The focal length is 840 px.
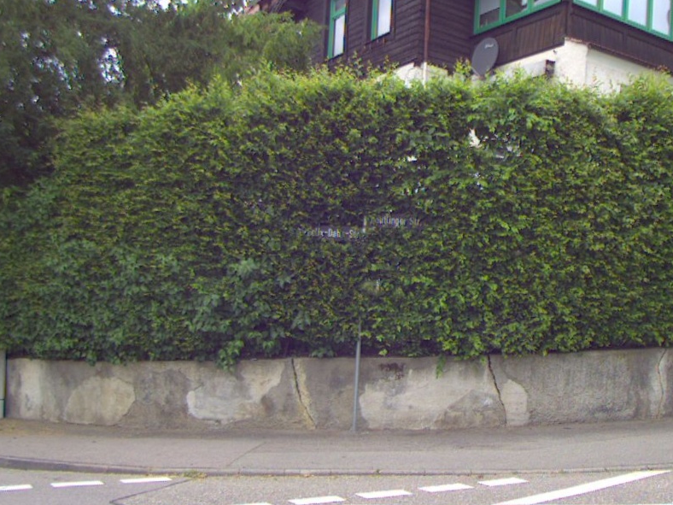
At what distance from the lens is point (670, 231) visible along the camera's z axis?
12.0 meters

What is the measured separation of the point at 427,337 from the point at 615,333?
274cm

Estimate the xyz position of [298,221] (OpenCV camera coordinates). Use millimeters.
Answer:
(-530, -405, 11875)

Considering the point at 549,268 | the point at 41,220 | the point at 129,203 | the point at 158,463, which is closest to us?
the point at 158,463

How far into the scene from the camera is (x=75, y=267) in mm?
12966

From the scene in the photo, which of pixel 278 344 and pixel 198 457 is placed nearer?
pixel 198 457

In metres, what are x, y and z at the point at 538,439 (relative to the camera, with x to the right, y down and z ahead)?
(2.55, 2.27, 10.40)

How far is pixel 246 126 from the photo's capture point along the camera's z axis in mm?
12177

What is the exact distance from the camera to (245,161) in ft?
39.3

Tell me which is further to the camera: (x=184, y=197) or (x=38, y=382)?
(x=38, y=382)

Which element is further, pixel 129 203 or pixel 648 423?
pixel 129 203

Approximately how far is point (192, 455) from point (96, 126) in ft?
19.5

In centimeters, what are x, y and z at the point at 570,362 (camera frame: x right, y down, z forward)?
(337, 153, 1197)

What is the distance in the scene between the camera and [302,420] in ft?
39.6

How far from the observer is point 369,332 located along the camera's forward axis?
1188 centimetres

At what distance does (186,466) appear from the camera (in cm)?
924

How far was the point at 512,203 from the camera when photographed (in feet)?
37.6

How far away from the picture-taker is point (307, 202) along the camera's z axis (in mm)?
11890

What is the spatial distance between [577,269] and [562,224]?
680 mm

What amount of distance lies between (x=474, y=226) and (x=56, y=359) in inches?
278

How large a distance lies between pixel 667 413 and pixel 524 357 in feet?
7.83

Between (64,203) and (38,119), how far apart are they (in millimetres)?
1774

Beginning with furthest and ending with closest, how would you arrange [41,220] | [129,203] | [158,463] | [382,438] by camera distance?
[41,220] → [129,203] → [382,438] → [158,463]
